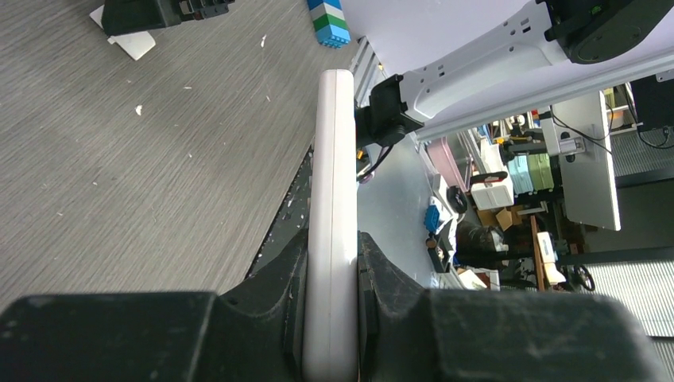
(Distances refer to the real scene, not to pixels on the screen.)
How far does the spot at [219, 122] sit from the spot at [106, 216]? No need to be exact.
Approximately 163 mm.
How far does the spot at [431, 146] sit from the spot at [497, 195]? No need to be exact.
Approximately 3474 mm.
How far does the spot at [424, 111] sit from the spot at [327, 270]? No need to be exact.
Approximately 422 mm.
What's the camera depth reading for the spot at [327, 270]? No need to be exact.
Somewhere near 105 mm.
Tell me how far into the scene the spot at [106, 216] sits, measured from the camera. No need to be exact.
Around 282 mm.
